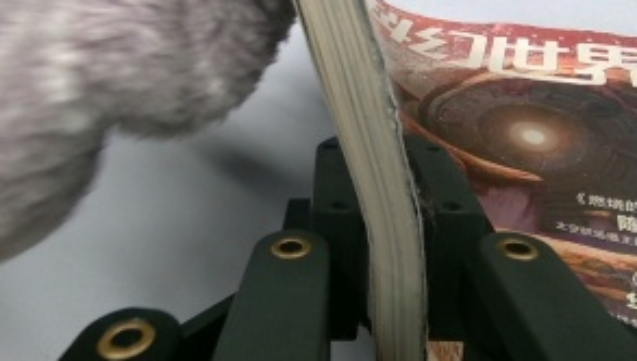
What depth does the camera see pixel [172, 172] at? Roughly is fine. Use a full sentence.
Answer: The camera depth at pixel [172, 172] is 8 in.
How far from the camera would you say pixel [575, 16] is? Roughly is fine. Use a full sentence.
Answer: Looking through the camera, pixel [575, 16] is about 12 in away.
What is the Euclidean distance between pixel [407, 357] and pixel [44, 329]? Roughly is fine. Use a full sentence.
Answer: As the crow flies, pixel [407, 357] to pixel [44, 329] is 5 in.
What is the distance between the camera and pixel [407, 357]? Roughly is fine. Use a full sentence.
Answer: The distance between the lens and pixel [407, 357] is 3 in.
